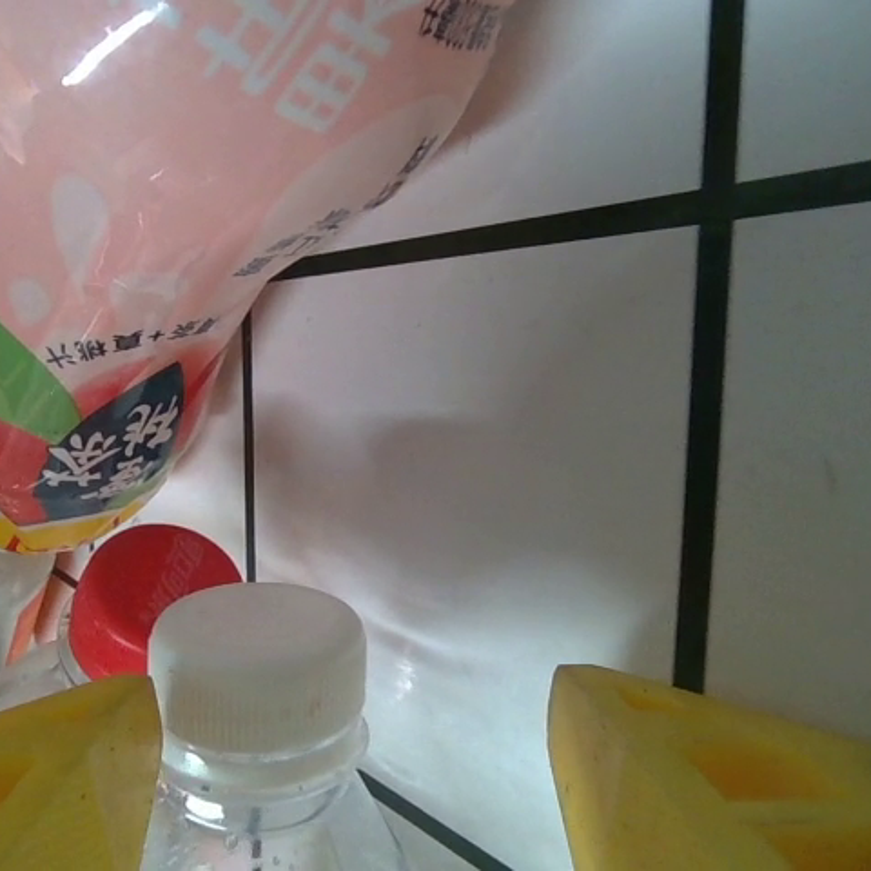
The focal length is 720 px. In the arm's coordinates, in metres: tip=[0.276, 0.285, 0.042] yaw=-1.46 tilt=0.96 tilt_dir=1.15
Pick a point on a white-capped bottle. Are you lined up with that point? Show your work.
White-capped bottle: at (258, 672)
Where the gripper would land if lowered straight down: (351, 707)
Offset right in the image ≈ -0.008 m
Offset up in the image ≈ 0.005 m
Image right, in the arm's axes = (cos(yaw), sin(yaw)) = (cos(-1.46), sin(-1.46)) = (0.111, -0.994)
Image up, in the arm's axes = (-sin(yaw), cos(yaw)) = (0.994, 0.111)
Move = offset right × image right + offset up × image up = -0.008 × (0.111, -0.994) + 0.005 × (0.994, 0.111) = (0.004, 0.009) m
New position = tip + move = (0.276, 0.285) + (0.004, 0.009) = (0.280, 0.294) m
Distance to move = √(0.004² + 0.009²) = 0.010 m
Lined up (within 0.02 m)? 0.010 < 0.02, so yes
